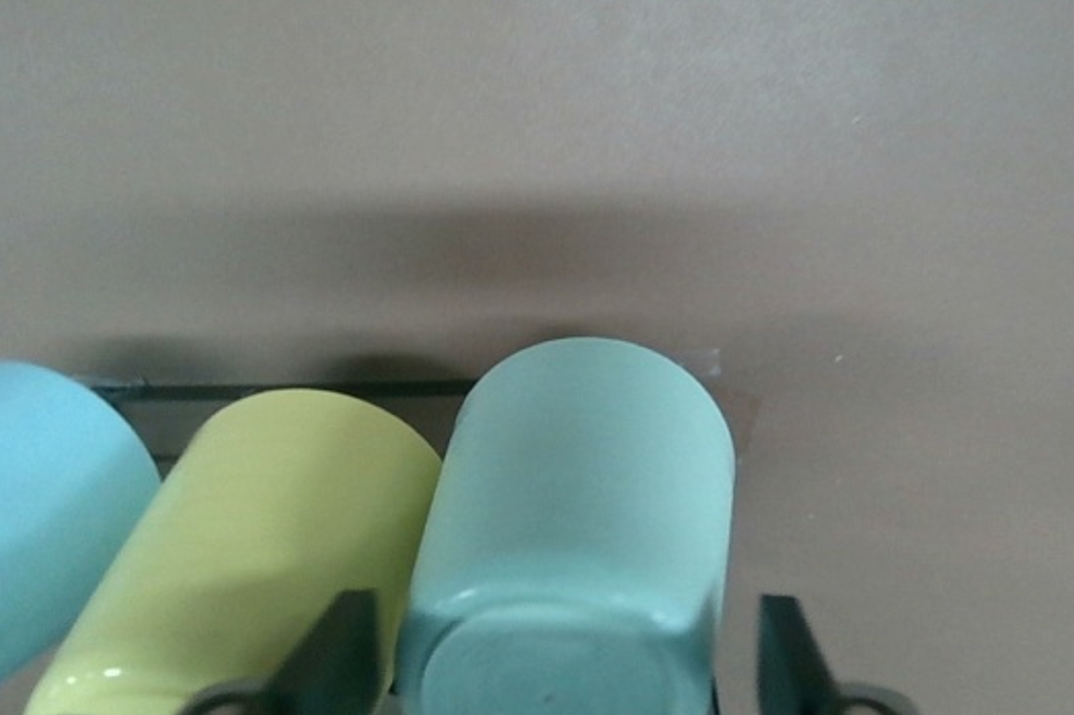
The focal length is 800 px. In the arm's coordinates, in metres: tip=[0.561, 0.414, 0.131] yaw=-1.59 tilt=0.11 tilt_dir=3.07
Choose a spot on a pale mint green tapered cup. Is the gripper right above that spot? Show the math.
Pale mint green tapered cup: at (555, 642)
Going straight down, the gripper lands at: (575, 625)
Gap right in the image ≈ -0.002 m
Gap up in the image ≈ 0.009 m (measured in the arm's xy plane; from this camera angle, the point appears below the landing spot)
Image right, in the arm's axes = (cos(yaw), sin(yaw)) = (cos(-1.59), sin(-1.59)) = (-0.019, -1.000)
Image up, in the arm's axes = (-sin(yaw), cos(yaw)) = (1.000, -0.019)
Move = gap right × image right + gap up × image up = -0.002 × (-0.019, -1.000) + 0.009 × (1.000, -0.019) = (0.009, 0.002) m
New position = tip + move = (0.561, 0.414) + (0.009, 0.002) = (0.570, 0.416) m
Distance to move = √(0.009² + 0.002²) = 0.009 m
Lined up (within 0.02 m)? 0.009 < 0.02, so yes
